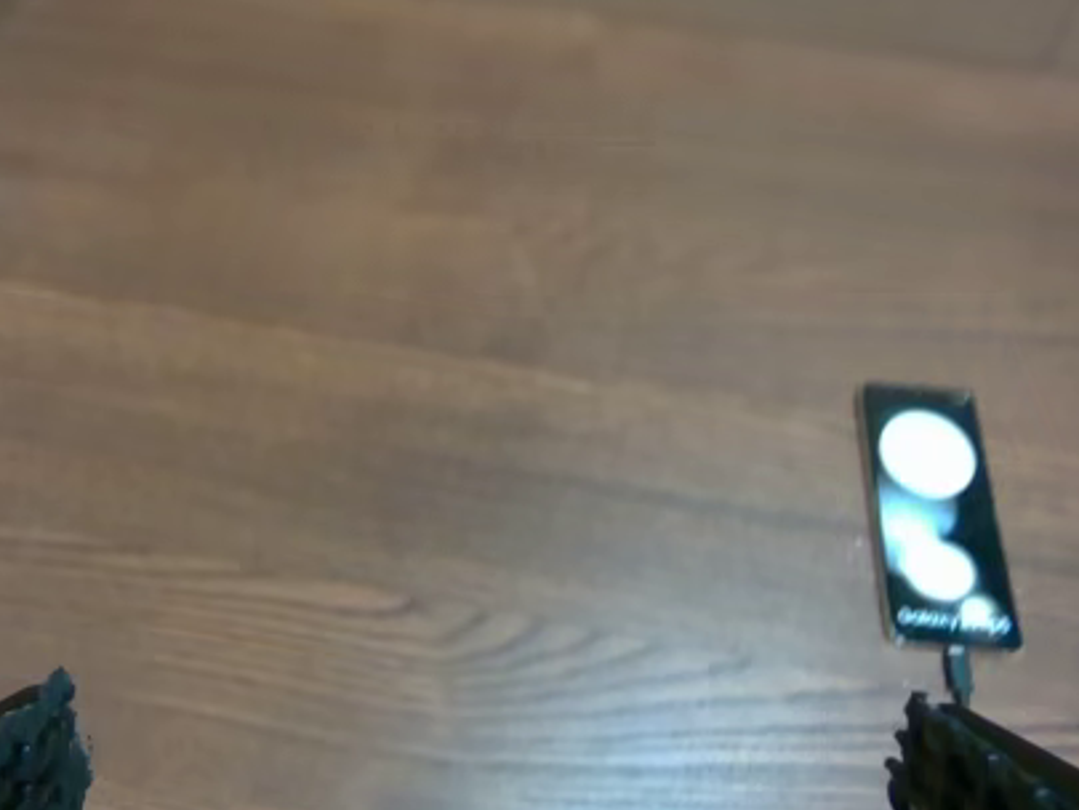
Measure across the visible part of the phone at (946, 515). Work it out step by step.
Physical size ≈ 7.4 cm
Edges: (872, 527), (993, 509)
Apparent size = √((993 − 872)² + (527 − 509)²) = 122 px
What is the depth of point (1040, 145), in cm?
66.1
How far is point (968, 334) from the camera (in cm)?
56.9
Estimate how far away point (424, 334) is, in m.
0.565
